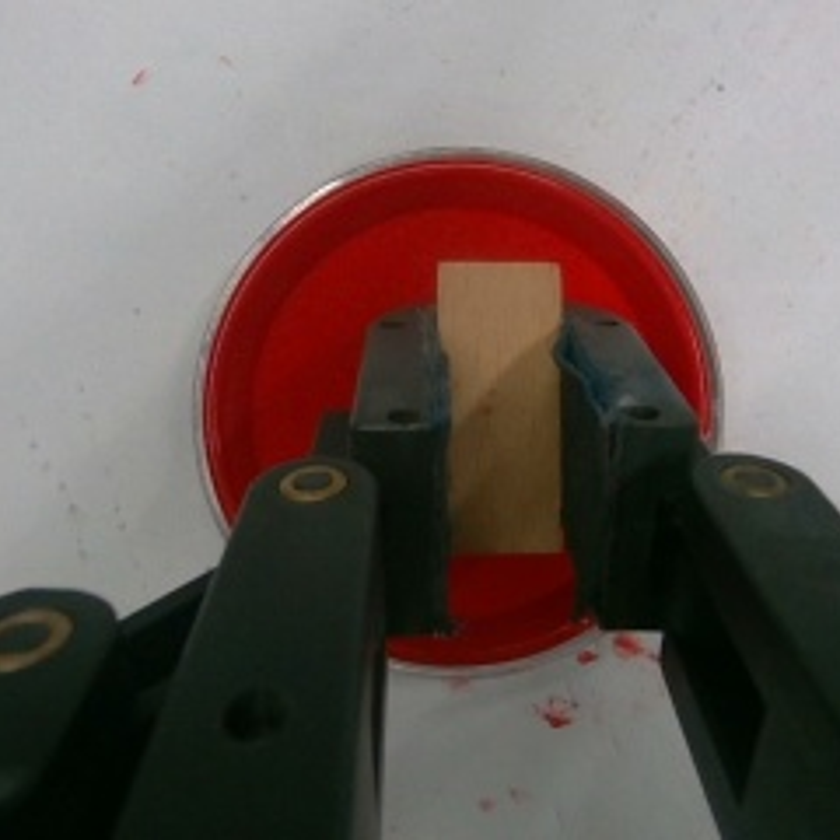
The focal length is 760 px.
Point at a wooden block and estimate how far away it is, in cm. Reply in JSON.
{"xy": [498, 295], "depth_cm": 10.3}
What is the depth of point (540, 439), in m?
0.10
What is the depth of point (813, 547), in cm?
6.7
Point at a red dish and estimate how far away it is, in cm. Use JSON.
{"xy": [425, 211], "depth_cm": 11.7}
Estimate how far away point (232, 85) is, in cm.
13.2
